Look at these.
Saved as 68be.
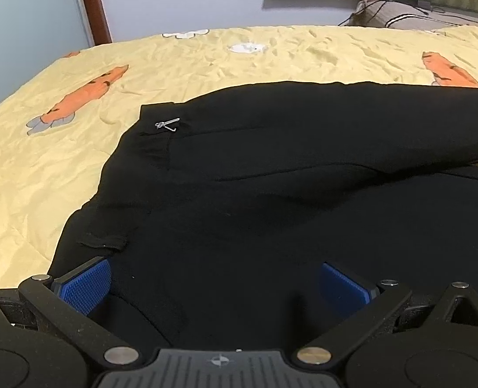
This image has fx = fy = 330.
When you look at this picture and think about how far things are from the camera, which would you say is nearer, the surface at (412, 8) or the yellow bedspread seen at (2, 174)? the yellow bedspread seen at (2, 174)
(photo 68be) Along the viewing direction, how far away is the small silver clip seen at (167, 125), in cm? 30.3 centimeters
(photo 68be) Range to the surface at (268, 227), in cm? 20.9 centimeters
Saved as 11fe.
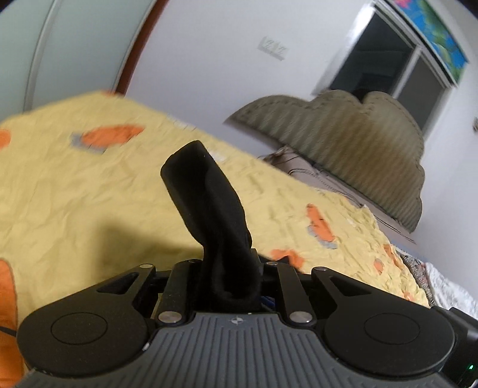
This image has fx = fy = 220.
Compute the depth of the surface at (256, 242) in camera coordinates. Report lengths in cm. 39.7 centimeters
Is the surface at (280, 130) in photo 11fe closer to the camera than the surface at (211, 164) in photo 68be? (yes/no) no
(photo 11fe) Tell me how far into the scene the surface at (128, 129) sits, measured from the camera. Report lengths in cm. 48.9 centimeters
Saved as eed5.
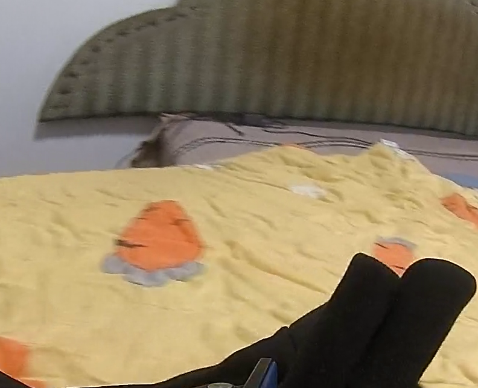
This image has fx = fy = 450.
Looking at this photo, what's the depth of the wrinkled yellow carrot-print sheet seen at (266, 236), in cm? 51.9 centimeters
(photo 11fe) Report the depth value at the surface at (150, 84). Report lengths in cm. 123.4 centimeters
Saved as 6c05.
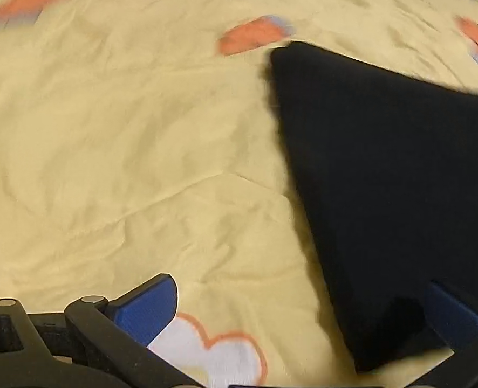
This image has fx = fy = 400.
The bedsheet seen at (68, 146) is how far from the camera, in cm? 22.7 centimeters
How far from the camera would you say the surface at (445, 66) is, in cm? 38.1 centimeters
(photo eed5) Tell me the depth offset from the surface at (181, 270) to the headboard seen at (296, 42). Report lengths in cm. 96.3 centimeters
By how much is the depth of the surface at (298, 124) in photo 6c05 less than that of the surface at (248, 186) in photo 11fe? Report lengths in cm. 33.2 centimeters
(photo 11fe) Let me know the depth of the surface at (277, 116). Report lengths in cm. 133.1 centimeters
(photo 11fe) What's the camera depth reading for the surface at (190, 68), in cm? 119.5 centimeters
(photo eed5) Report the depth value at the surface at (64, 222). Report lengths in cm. 52.6 centimeters
